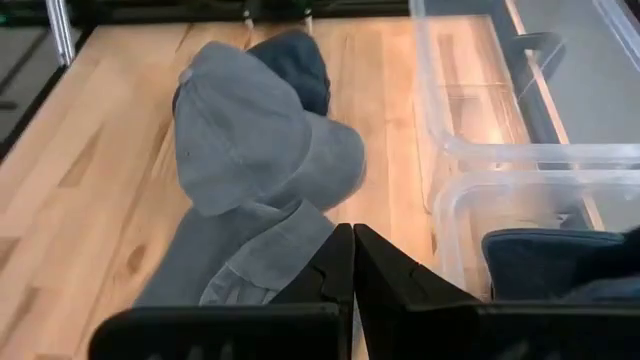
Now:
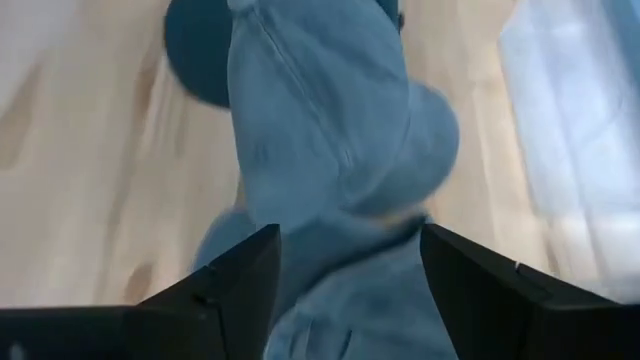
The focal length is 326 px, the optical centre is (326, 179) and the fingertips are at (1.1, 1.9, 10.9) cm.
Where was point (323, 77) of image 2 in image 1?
[220, 112]
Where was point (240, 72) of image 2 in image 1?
[179, 115]
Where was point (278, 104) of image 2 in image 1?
[198, 131]
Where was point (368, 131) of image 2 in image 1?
[254, 146]
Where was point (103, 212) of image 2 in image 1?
[122, 213]
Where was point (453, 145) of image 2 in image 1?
[356, 162]
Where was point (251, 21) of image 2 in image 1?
[187, 88]
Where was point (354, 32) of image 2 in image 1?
[242, 90]
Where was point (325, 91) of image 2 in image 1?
[222, 120]
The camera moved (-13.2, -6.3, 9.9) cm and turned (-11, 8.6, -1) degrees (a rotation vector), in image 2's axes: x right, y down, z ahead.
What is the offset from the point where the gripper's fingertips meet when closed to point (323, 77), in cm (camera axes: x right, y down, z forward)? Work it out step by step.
Same point in image 1: (220, 112)
Lens distortion: small
Without the rotation = (220, 112) rotated by (11, -8.6, 1) degrees = (155, 33)
Shift in x = 155 − 323 = -168 px
Pixels from centre = 155 − 326 = -171 px
Depth = (focal length × move right − pixels from centre × move ahead) ÷ shift = (326 × (-13.2) − (-171) × 9.9) ÷ (-168) = (-4303.2 − (-1692.9)) ÷ (-168) = -2610.3 ÷ (-168) = 15.5 cm
Right of the camera = (x − centre x) × depth ÷ focal length = (323 − 326) × 15.5 ÷ 326 = -0.1 cm
Down from the camera = (y − centre y) × depth ÷ focal length = (77 − 179) × 15.5 ÷ 326 = -4.8 cm
From the fingertips = (right, down, depth) − fingertips = (-0.1, -4.8, 15.5) − (1.1, 1.9, 10.9) = (-1.2, -6.7, 4.6) cm
If I closed now, would that point be between the fingertips? no
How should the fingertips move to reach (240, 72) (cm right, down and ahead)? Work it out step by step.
Same point in image 1: (179, 115)
Lens distortion: small
Without the rotation = (179, 115) rotated by (11, -8.6, 1) degrees = (105, 34)
Shift in x = 105 − 240 = -135 px
Pixels from centre = 105 − 326 = -221 px
Depth = (focal length × move right − pixels from centre × move ahead) ÷ shift = (326 × (-13.2) − (-221) × 9.9) ÷ (-135) = (-4303.2 − (-2187.9)) ÷ (-135) = -2115.3 ÷ (-135) = 15.7 cm
Right of the camera = (x − centre x) × depth ÷ focal length = (240 − 326) × 15.7 ÷ 326 = -4.1 cm
Down from the camera = (y − centre y) × depth ÷ focal length = (72 − 179) × 15.7 ÷ 326 = -5.2 cm
From the fingertips = (right, down, depth) − fingertips = (-4.1, -5.2, 15.7) − (1.1, 1.9, 10.9) = (-5.2, -7.1, 4.8) cm
If I closed now, would that point be between the fingertips? no
